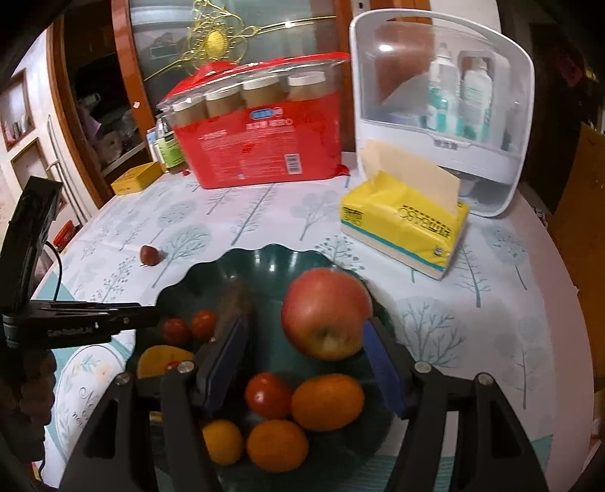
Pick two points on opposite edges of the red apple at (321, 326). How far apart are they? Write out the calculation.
Actual size ≈ 6.5 cm
Edge pixels: (311, 357), (340, 270)
Size in pixels = √((340 - 311)² + (357 - 270)²) = 92 px
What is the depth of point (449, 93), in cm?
21.8
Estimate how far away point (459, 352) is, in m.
0.16
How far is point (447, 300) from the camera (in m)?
0.20
